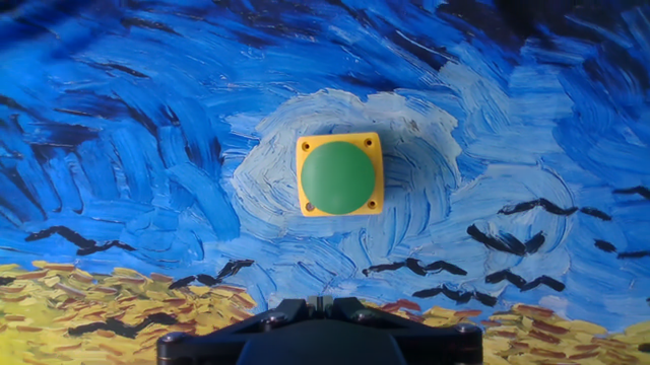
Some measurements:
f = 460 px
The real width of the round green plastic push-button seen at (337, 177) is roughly 6 centimetres.
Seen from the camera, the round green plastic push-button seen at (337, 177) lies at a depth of 36 centimetres.
